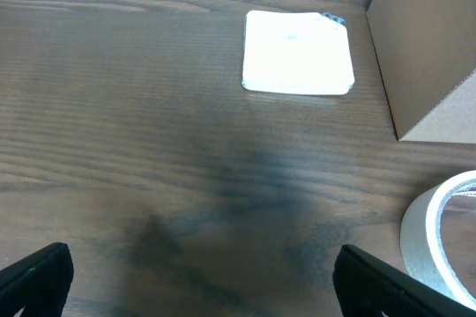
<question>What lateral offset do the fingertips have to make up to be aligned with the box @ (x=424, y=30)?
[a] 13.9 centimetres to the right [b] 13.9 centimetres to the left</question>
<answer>[a]</answer>
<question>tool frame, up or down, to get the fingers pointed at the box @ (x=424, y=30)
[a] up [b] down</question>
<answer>[a]</answer>
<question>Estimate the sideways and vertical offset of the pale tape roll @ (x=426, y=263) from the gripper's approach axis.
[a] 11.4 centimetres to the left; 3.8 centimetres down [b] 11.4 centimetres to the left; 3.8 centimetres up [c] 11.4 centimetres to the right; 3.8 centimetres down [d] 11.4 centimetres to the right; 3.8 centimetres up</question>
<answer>[c]</answer>
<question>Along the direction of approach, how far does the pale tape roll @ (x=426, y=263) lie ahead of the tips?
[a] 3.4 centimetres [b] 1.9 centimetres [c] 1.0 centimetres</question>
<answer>[a]</answer>
